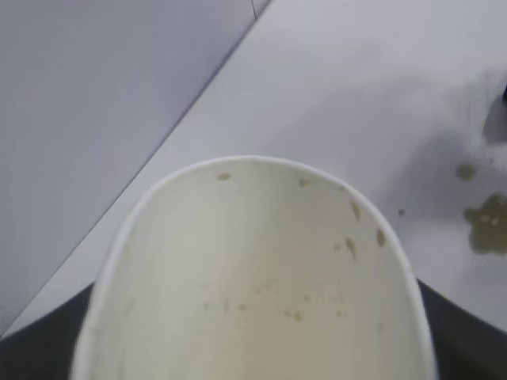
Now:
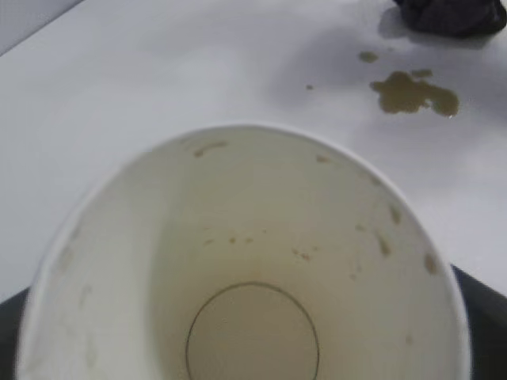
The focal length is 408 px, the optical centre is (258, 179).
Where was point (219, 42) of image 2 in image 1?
[314, 150]
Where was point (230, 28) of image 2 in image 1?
[324, 131]
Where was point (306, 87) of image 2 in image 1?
[399, 212]
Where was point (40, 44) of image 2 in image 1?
[164, 154]
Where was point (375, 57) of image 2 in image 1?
[474, 172]
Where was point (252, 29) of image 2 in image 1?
[346, 133]
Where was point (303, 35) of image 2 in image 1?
[398, 140]
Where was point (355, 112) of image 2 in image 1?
[443, 247]
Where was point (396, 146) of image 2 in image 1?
[482, 293]
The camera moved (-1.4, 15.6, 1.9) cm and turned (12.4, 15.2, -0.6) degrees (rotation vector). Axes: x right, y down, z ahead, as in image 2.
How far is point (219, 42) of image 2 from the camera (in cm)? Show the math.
Match in image 1: (314, 150)
Lens distortion: small
With the camera's turn undone = (314, 150) rotated by (-12.4, -15.2, 0.6) degrees = (205, 239)
Disparity in y = 239 - 42 = 197 px
Pixels from centre = 239 - 179 = 60 px
Depth = (focal length × move down - pixels from centre × move ahead) / disparity = (408 × 15.6 - 60 × 1.9) / 197 = (6364.8 - 114) / 197 = 6250.8 / 197 = 31.7 cm
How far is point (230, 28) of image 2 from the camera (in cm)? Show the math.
Match in image 1: (324, 131)
Lens distortion: small
With the camera's turn undone = (324, 131) rotated by (-12.4, -15.2, 0.6) degrees = (215, 220)
Disparity in y = 220 - 28 = 192 px
Pixels from centre = 220 - 179 = 41 px
Depth = (focal length × move down - pixels from centre × move ahead) / disparity = (408 × 15.6 - 41 × 1.9) / 192 = (6364.8 - 77.9) / 192 = 6286.9 / 192 = 32.7 cm
